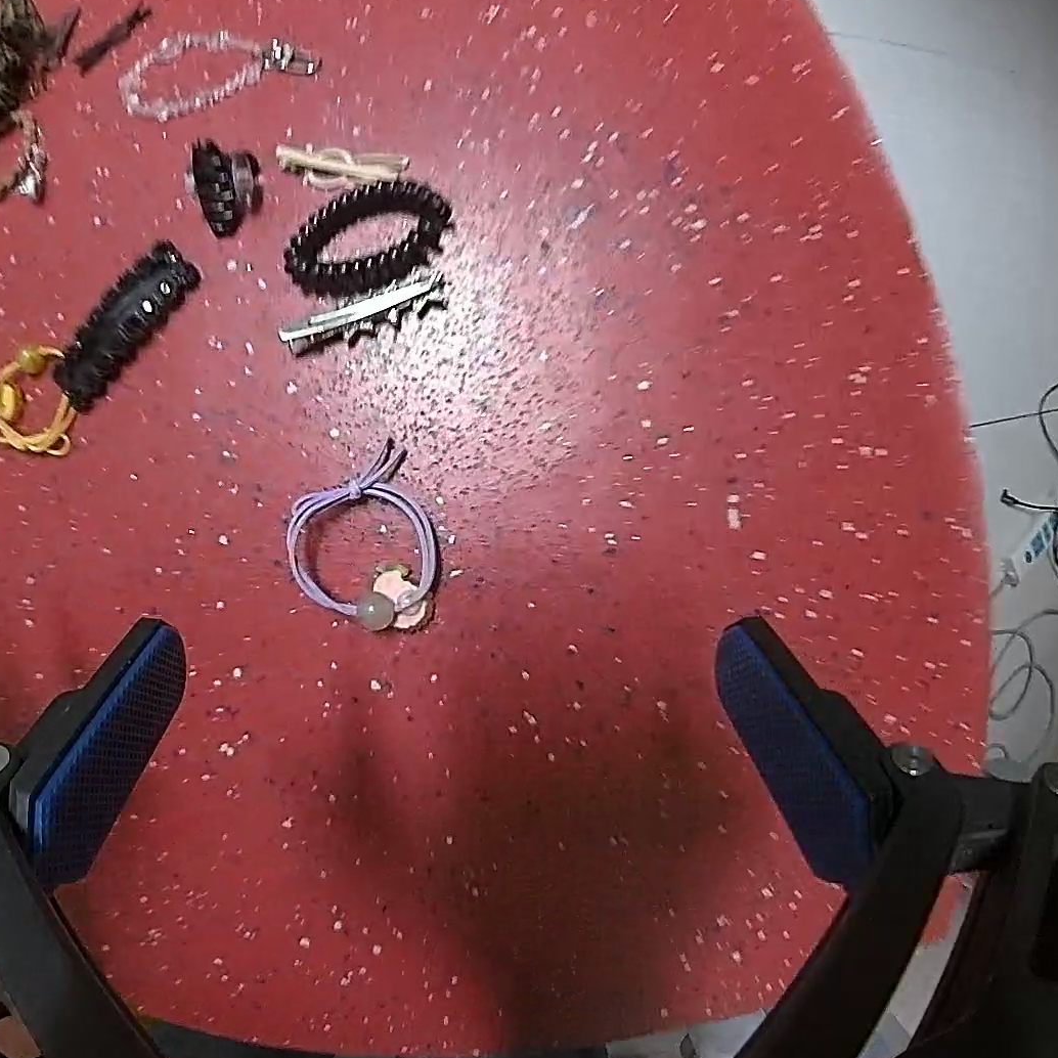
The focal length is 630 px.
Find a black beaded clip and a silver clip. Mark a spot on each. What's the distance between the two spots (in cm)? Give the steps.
Black beaded clip: pixel (155, 284), depth ≈ 23.9 cm
Silver clip: pixel (359, 317), depth ≈ 23.0 cm
Gap across the image ≈ 9.2 cm
Depth gap = 23.9 − 23.0 = 0.9 cm
Total distance = √(gap across the image² + depth gap²) = √(9.2² + 0.9²) = 9.2 cm
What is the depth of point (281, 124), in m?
0.25
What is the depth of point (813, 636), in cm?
20.5
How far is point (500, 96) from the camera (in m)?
0.24
